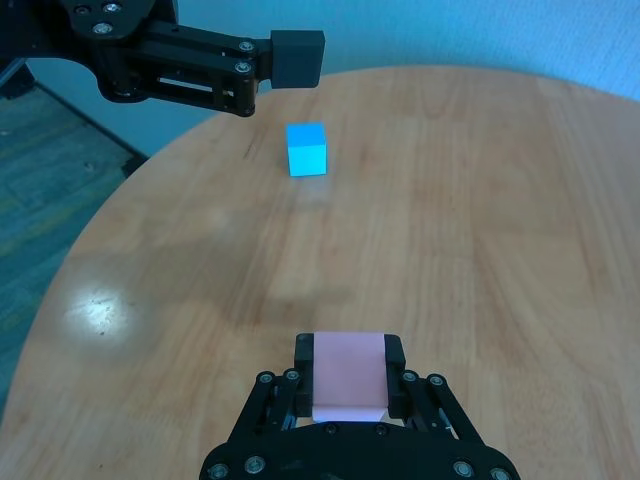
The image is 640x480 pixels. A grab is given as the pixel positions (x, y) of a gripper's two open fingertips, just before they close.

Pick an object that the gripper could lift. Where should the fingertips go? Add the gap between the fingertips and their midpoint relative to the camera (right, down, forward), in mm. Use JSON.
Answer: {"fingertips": [[276, 159], [337, 155]], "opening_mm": 52, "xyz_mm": [-11, -72, 335]}

